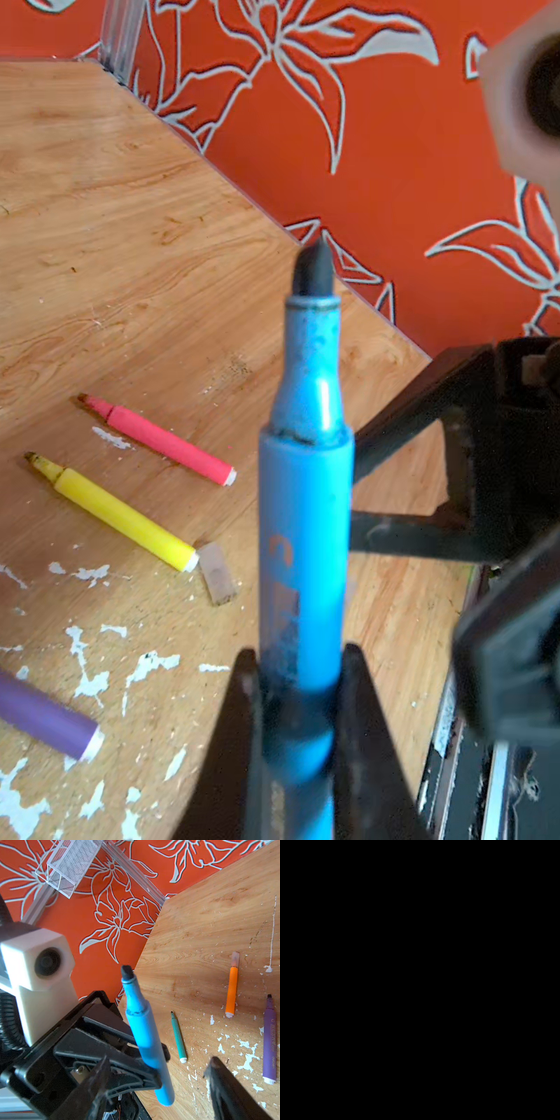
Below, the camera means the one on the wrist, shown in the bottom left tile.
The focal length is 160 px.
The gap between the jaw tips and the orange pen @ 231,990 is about 26 centimeters.
